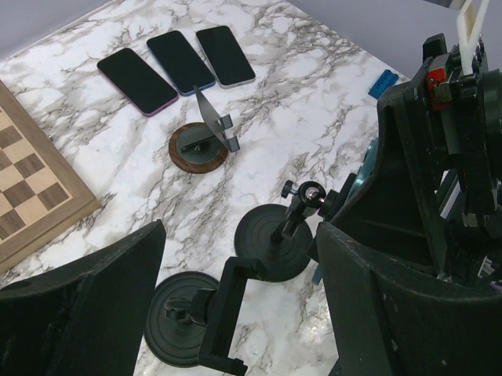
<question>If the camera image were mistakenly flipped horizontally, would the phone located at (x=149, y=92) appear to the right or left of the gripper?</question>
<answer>Right</answer>
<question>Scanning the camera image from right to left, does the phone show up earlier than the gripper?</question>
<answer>No</answer>
